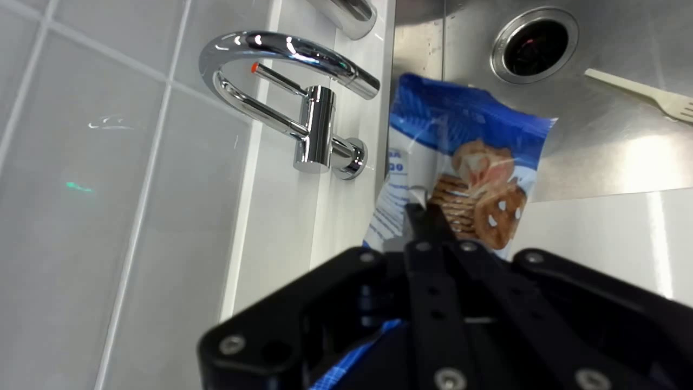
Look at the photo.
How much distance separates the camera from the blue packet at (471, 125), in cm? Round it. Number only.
16
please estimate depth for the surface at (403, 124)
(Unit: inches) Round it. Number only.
6
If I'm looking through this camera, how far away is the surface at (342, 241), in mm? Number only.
476
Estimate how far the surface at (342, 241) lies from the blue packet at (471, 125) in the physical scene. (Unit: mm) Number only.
328
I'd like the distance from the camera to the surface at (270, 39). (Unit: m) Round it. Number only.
0.27
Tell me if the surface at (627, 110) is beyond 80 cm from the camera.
No.
